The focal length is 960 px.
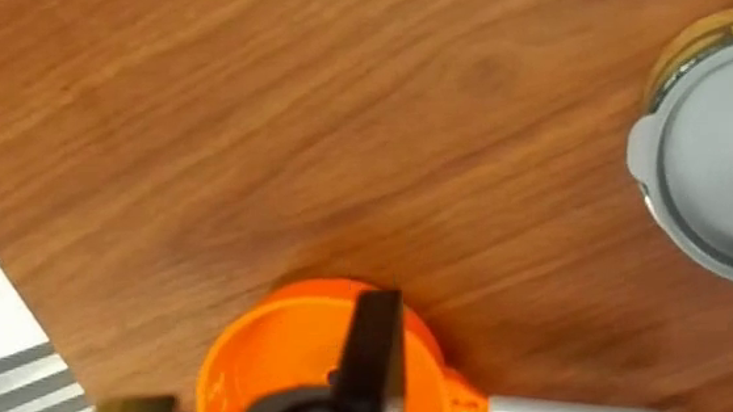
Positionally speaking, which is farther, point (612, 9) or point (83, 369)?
point (83, 369)

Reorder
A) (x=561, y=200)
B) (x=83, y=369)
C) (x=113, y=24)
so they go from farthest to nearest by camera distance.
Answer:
(x=83, y=369), (x=113, y=24), (x=561, y=200)

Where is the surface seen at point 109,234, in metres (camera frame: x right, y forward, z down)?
(-0.094, 0.374, 0.011)

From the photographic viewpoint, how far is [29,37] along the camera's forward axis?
0.36 m

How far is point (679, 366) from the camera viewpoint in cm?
31.8

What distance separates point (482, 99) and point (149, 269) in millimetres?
146

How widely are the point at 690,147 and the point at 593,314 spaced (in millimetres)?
98

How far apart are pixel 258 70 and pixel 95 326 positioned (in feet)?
0.42

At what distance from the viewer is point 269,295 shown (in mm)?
338

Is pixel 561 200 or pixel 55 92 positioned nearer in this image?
pixel 561 200

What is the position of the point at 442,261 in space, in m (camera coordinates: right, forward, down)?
(0.027, 0.335, 0.019)

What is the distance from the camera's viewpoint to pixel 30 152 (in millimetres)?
374

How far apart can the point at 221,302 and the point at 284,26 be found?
0.354 feet

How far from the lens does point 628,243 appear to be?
311 mm

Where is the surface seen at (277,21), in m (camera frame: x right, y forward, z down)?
(-0.029, 0.326, -0.061)

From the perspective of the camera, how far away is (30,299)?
396mm

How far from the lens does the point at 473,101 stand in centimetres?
31.3

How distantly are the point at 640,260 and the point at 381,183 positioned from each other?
0.09 metres

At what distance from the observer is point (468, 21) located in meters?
0.30

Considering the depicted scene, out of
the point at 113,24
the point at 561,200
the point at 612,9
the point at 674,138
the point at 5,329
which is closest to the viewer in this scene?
the point at 674,138

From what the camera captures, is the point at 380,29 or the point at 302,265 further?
the point at 302,265

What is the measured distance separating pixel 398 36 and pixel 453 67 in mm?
21

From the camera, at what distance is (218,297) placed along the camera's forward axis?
368mm
